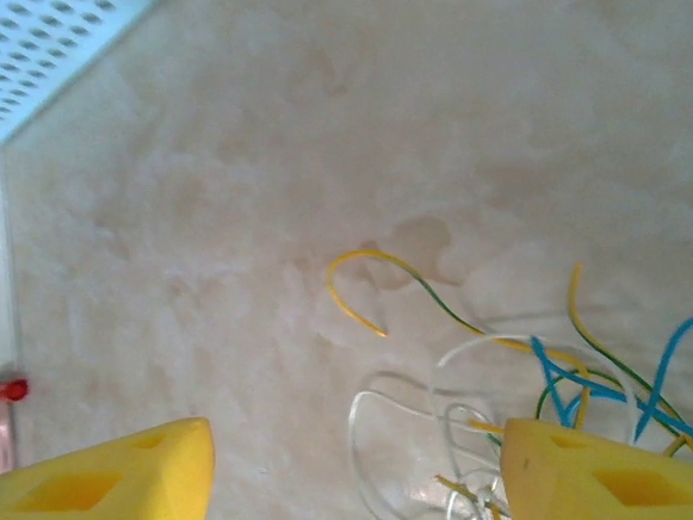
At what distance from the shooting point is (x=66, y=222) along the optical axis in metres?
0.342

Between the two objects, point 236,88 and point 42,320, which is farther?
point 42,320

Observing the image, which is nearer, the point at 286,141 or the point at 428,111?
the point at 428,111

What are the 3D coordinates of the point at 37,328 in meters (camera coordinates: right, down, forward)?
(-0.243, 0.054, 0.369)

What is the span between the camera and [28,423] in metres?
0.378

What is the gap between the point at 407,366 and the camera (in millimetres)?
179

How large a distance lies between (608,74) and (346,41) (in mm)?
104

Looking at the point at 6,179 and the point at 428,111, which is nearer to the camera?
the point at 428,111

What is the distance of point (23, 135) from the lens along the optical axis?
0.386 m

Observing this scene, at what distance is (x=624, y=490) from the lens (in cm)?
7.1

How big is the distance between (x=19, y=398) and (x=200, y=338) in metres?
0.230

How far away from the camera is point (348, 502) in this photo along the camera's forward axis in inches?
7.67

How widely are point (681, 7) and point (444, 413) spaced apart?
146 mm

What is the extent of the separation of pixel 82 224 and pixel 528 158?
0.980 ft

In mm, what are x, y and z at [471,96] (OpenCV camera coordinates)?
(44, -58, 165)

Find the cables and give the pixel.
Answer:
[475, 342]

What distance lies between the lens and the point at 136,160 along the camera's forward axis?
28.9cm

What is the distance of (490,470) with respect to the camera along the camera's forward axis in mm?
160
